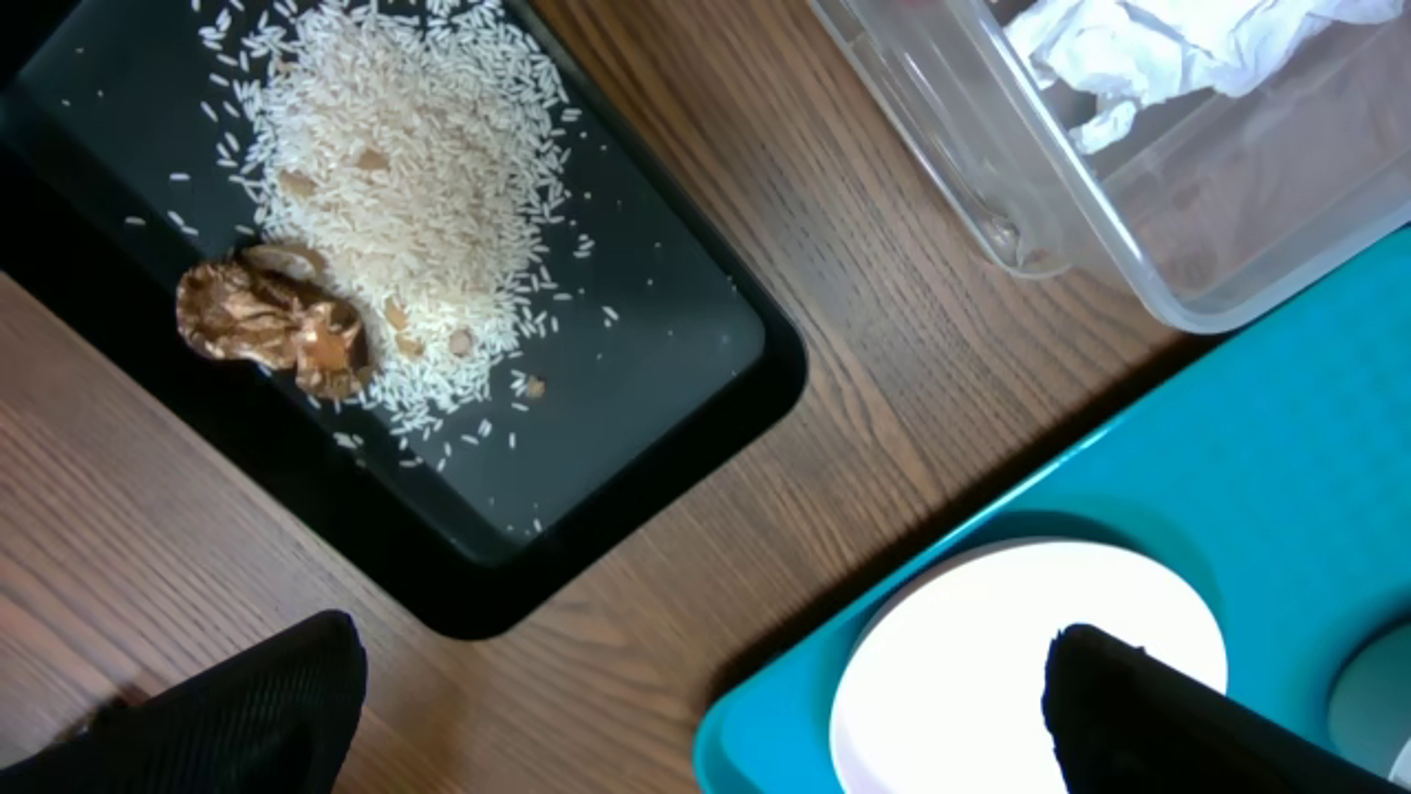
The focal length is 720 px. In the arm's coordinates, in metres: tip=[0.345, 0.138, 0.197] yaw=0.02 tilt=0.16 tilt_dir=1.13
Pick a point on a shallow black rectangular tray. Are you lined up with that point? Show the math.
Shallow black rectangular tray: pixel (660, 378)
Spot straight below the gripper: (671, 327)
Error right in the image ≈ -0.004 m
Error up in the image ≈ -0.022 m
Image right, in the arm's axes = (cos(yaw), sin(yaw)) = (cos(0.02), sin(0.02)) = (1.000, 0.020)
Image up, in the arm's axes = (-sin(yaw), cos(yaw)) = (-0.020, 1.000)
Move = error right · image right + error up · image up = -0.004 · (1.000, 0.020) + (-0.022) · (-0.020, 1.000) = (-0.004, -0.022) m
Goal = tip + move = (0.345, 0.138) + (-0.004, -0.022) = (0.341, 0.116) m
Distance to move = √((-0.004)² + (-0.022)²) = 0.022 m
Lined up (within 0.02 m)? 0.022 ≥ 0.02, so no
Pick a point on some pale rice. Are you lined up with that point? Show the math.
Pale rice: pixel (408, 179)
Spot straight below the gripper: (671, 327)
Error right in the image ≈ -0.096 m
Error up in the image ≈ 0.056 m
Image right, in the arm's axes = (cos(yaw), sin(yaw)) = (cos(0.02), sin(0.02)) = (1.000, 0.020)
Image up, in the arm's axes = (-sin(yaw), cos(yaw)) = (-0.020, 1.000)
Move = error right · image right + error up · image up = -0.096 · (1.000, 0.020) + 0.056 · (-0.020, 1.000) = (-0.097, 0.054) m
Goal = tip + move = (0.345, 0.138) + (-0.097, 0.054) = (0.248, 0.192) m
Distance to move = √((-0.097)² + 0.054²) = 0.111 m
Lined up (within 0.02 m)? 0.111 ≥ 0.02, so no
